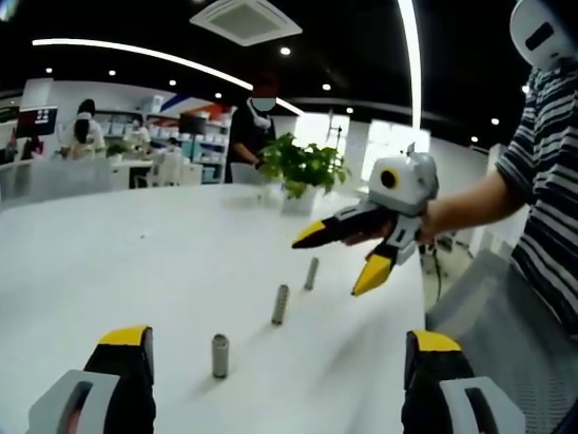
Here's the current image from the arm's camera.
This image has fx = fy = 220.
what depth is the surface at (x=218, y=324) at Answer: 24.9 centimetres
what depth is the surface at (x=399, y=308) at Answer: 34.2 centimetres
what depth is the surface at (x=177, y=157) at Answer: 257.3 centimetres
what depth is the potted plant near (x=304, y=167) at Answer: 89.4 centimetres
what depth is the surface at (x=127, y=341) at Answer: 6.6 centimetres
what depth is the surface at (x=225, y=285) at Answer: 34.1 centimetres
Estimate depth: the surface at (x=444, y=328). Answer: 28.0 centimetres
